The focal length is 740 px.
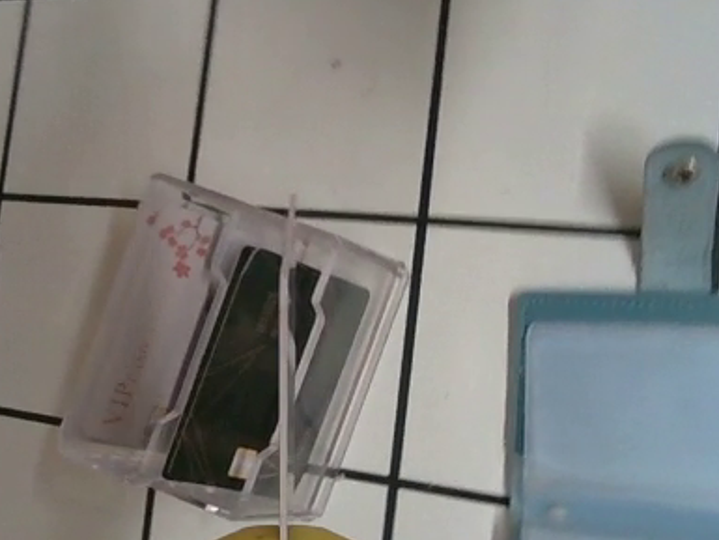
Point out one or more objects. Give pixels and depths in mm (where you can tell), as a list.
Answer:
- teal-blue card holder (691, 443): 254 mm
- clear plastic tray (368, 350)
- pale card (150, 312): 250 mm
- dark card (243, 378): 256 mm
- credit card (286, 369)

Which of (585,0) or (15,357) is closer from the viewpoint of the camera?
(585,0)

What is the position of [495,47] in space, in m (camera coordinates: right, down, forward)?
(0.051, -0.084, 0.293)

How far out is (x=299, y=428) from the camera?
0.893 ft

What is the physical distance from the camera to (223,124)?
31.4 centimetres

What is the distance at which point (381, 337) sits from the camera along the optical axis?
0.942 feet

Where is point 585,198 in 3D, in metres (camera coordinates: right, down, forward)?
(0.080, -0.025, 0.278)

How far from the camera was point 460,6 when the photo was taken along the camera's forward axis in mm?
298

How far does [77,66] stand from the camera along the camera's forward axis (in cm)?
33.4

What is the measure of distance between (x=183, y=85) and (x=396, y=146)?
0.328ft

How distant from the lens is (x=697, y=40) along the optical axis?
0.277 metres

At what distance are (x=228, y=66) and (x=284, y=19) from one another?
3.1cm

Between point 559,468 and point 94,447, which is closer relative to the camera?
point 94,447

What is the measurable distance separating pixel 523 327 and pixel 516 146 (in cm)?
6.8

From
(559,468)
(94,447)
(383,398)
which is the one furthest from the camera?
(383,398)

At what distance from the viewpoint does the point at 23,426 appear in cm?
31.6

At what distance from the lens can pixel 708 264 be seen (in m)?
0.265

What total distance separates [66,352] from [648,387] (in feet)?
0.769
